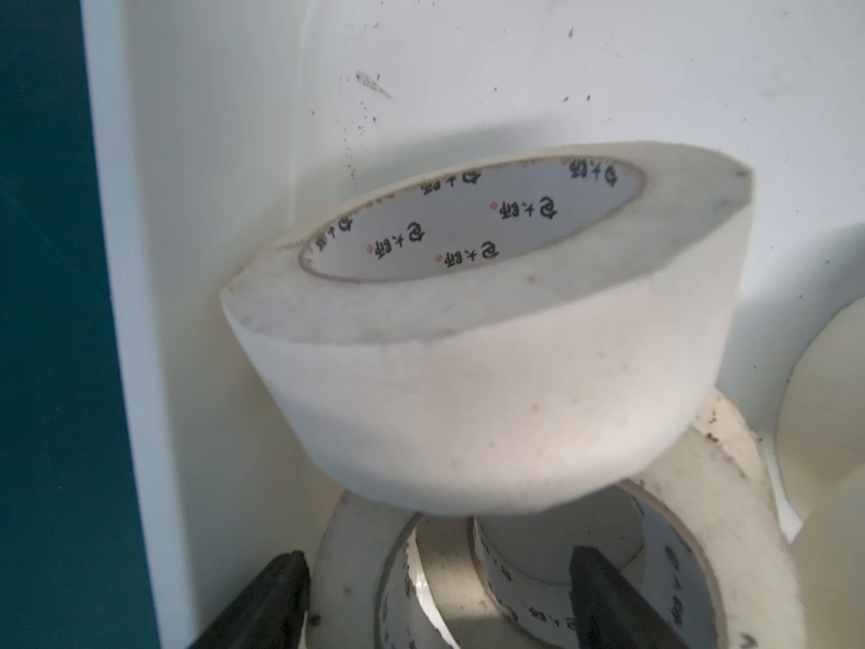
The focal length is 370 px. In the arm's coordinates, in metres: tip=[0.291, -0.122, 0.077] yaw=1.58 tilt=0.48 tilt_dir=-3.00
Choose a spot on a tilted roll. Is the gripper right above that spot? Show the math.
Tilted roll: pixel (489, 342)
Where the gripper would land: (452, 463)
Gap right in the image ≈ 0.009 m
Gap up in the image ≈ 0.049 m
Image right, in the arm's axes = (cos(yaw), sin(yaw)) = (cos(1.58), sin(1.58)) = (-0.009, 1.000)
Image up, in the arm's axes = (-sin(yaw), cos(yaw)) = (-1.000, -0.009)
Move = gap right * image right + gap up * image up = 0.009 * (-0.009, 1.000) + 0.049 * (-1.000, -0.009) = (-0.049, 0.009) m
Target = tip + move = (0.291, -0.122) + (-0.049, 0.009) = (0.242, -0.113) m
Length of the move = sqrt((-0.049)^2 + 0.009^2) = 0.050 m
Lined up (within 0.02 m)? 0.050 >= 0.02, so no
